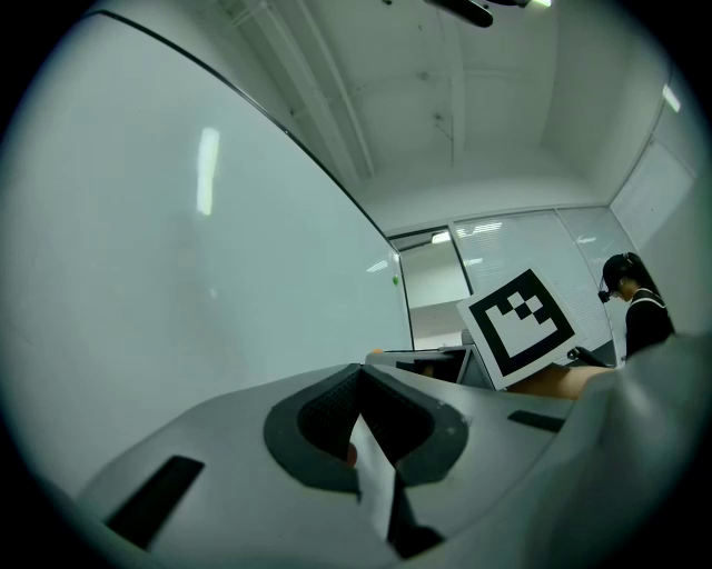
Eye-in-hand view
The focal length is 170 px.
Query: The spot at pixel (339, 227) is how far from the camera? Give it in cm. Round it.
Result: ~33cm
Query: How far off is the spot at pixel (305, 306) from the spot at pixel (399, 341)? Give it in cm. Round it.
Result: ~32cm
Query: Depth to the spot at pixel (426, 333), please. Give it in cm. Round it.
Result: ~288cm
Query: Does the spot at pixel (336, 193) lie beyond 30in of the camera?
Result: no
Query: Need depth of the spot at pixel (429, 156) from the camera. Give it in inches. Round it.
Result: ~70in
